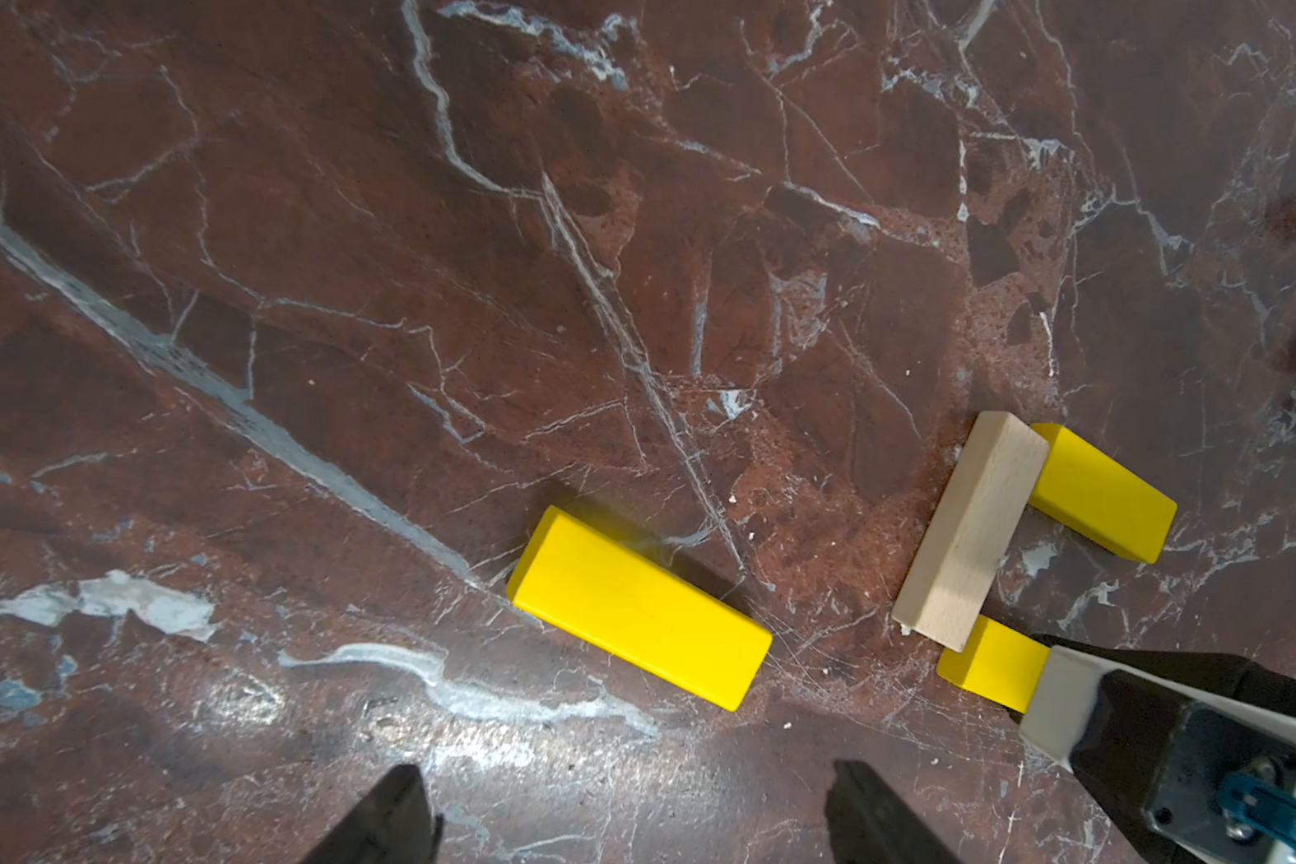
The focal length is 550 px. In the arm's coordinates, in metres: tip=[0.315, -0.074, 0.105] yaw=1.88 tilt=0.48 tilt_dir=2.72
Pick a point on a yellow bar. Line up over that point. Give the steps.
Yellow bar: pixel (586, 586)
Spot straight below the gripper: (544, 624)
Offset right in the image ≈ 0.013 m
Offset up in the image ≈ 0.011 m
Image right, in the arm's axes = (cos(yaw), sin(yaw)) = (cos(1.88), sin(1.88)) = (-0.304, 0.953)
Image up, in the arm's axes = (-sin(yaw), cos(yaw)) = (-0.953, -0.304)
Move = offset right × image right + offset up × image up = 0.013 × (-0.304, 0.953) + 0.011 × (-0.953, -0.304) = (-0.014, 0.009) m
Target = tip + move = (0.315, -0.074) + (-0.014, 0.009) = (0.301, -0.065) m
Distance to move = √((-0.014)² + 0.009²) = 0.017 m
Lined up before moving (within 0.02 m)? 0.017 < 0.02, so yes
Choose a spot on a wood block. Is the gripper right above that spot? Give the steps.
Wood block: pixel (991, 483)
Spot straight below the gripper: (544, 624)
Offset right in the image ≈ 0.179 m
Offset up in the image ≈ 0.034 m
Image right, in the arm's axes = (cos(yaw), sin(yaw)) = (cos(1.88), sin(1.88)) = (-0.304, 0.953)
Image up, in the arm's axes = (-sin(yaw), cos(yaw)) = (-0.953, -0.304)
Move = offset right × image right + offset up × image up = 0.179 × (-0.304, 0.953) + 0.034 × (-0.953, -0.304) = (-0.087, 0.160) m
Target = tip + move = (0.315, -0.074) + (-0.087, 0.160) = (0.228, 0.086) m
Distance to move = √((-0.087)² + 0.160²) = 0.182 m
Lined up (within 0.02 m)? 0.182 ≥ 0.02, so no
